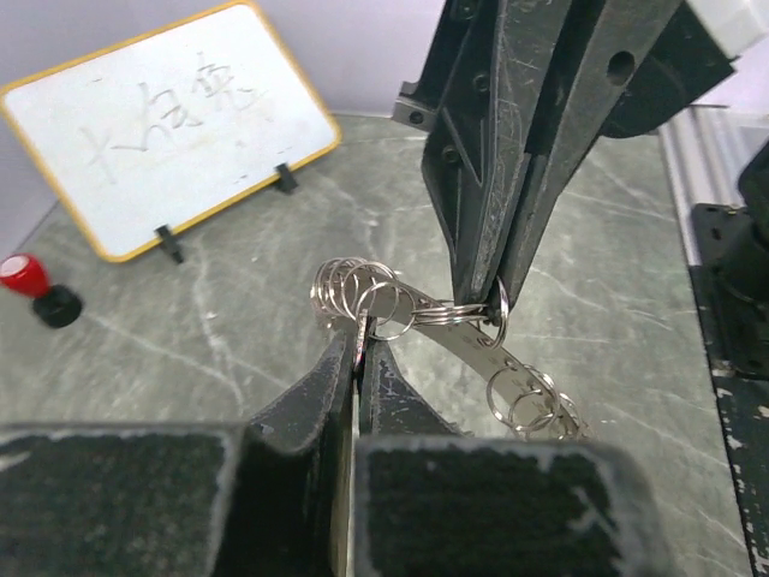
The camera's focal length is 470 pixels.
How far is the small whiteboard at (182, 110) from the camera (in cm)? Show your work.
Physical size ≈ 29.8 cm
Edges: (50, 182), (288, 54)
Size in the image = √((288 - 50)² + (182 - 54)²) = 270 px
Depth = focal length × physical size / size in the image = 470 × 29.8 / 270 = 51.9 cm
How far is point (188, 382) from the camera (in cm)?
41.8
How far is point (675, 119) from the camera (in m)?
0.588
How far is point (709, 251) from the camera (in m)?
0.453
